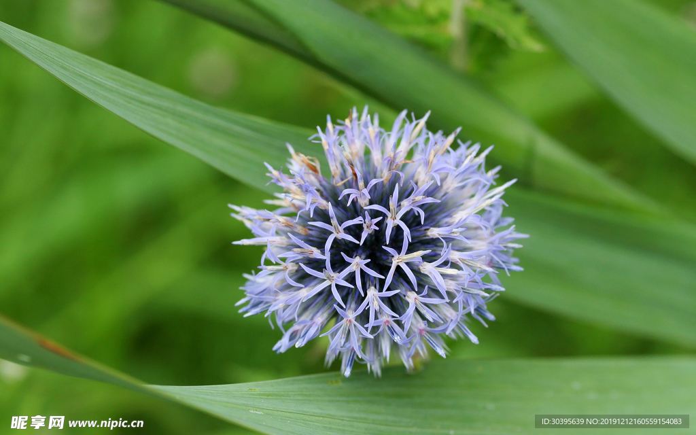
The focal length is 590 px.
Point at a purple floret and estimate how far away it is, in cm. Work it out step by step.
Location: (380, 243)
Edges: (238, 304), (512, 181)
Span in pixels = √((512 − 238)² + (304 − 181)²) = 300 px
True span ≈ 4.4 cm
Depth = focal length × true span / span in pixels = 590 × 4.4 / 300 = 8.7 cm
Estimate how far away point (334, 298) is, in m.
0.086
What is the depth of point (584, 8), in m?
0.107
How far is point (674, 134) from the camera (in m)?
0.112
